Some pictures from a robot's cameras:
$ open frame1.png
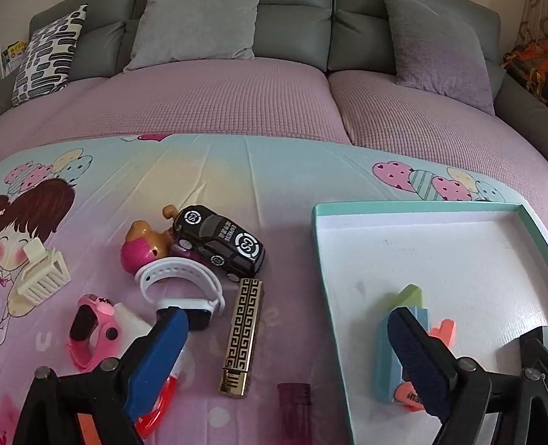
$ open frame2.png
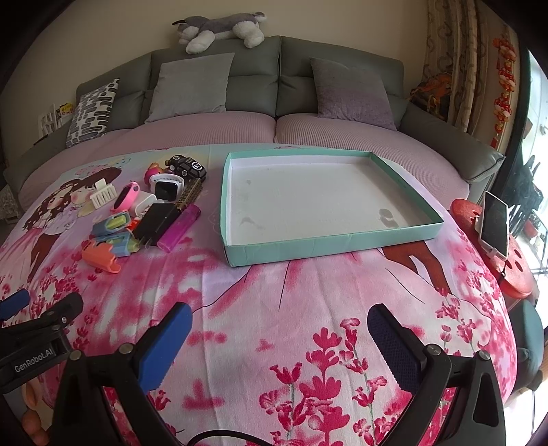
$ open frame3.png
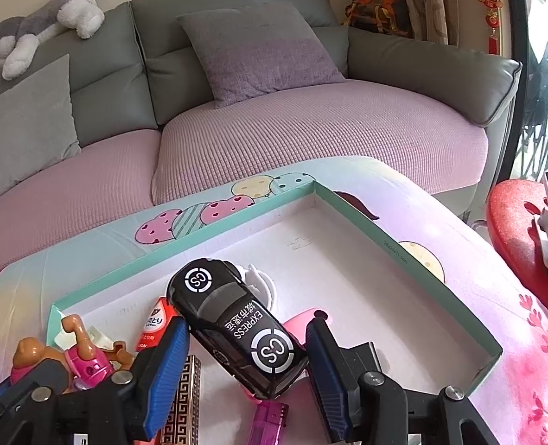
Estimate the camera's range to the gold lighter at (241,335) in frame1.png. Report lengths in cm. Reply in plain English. The camera is 15.1 centimeters from the gold lighter at (241,335) in frame1.png.
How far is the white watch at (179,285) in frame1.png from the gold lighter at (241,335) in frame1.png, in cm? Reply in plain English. Best guess: 7.0 centimeters.
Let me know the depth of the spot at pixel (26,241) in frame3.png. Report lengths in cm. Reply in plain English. Looks like 36.6 centimeters.
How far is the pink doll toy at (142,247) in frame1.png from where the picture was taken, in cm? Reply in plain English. 17.3 centimeters or so.
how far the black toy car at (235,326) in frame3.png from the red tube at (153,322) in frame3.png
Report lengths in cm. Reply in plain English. It's about 11.5 centimeters.
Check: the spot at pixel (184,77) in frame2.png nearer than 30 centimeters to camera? No.
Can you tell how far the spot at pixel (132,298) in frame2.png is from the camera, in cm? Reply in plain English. Depth: 16.7 centimeters.
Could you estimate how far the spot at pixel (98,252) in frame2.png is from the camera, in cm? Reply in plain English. I'd say 18.4 centimeters.
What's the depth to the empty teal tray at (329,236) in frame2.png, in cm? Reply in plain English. It's 20.5 centimeters away.
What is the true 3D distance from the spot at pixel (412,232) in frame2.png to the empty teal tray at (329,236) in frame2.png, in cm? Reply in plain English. That's roughly 11.8 centimeters.
